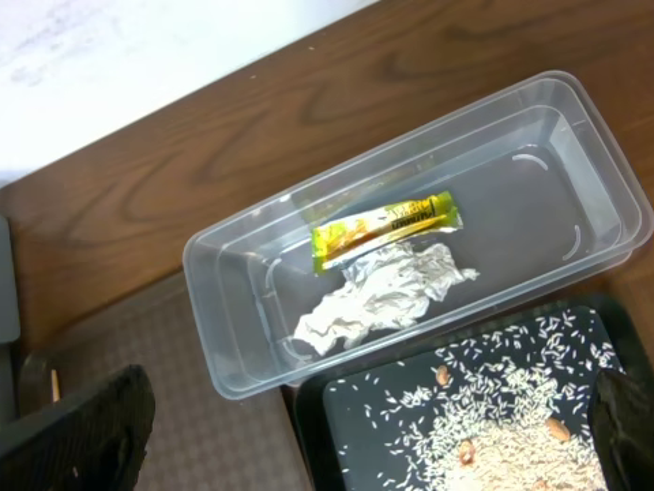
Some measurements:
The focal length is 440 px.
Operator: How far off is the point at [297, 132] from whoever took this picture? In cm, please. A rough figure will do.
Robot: 47 cm
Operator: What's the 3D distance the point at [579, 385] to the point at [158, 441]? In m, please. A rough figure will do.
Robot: 0.40 m
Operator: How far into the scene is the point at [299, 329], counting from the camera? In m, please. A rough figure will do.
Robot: 0.40 m
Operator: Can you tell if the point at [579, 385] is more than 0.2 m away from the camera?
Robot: yes
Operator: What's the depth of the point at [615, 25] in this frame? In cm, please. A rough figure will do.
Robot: 37 cm
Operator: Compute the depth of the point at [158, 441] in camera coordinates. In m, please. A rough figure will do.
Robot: 0.46 m
